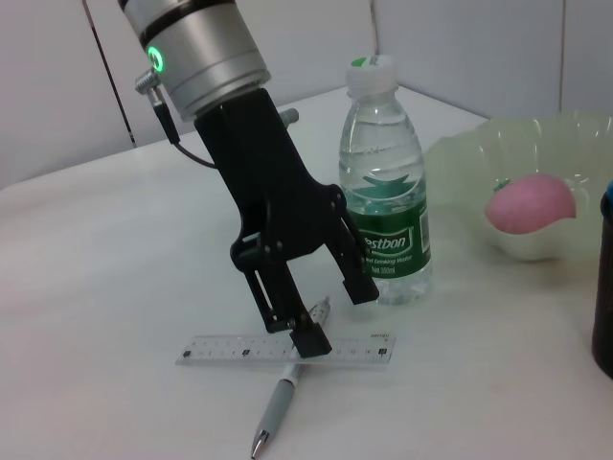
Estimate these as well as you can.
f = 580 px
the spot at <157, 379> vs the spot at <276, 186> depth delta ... 0.103 m
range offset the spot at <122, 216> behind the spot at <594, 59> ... 0.114 m
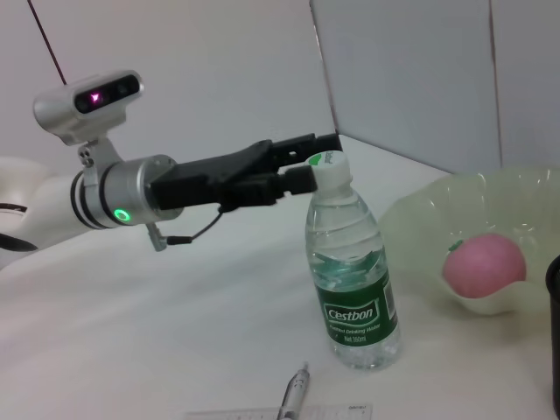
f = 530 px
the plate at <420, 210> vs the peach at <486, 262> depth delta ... 0.122 m
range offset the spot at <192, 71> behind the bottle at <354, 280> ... 0.468 m
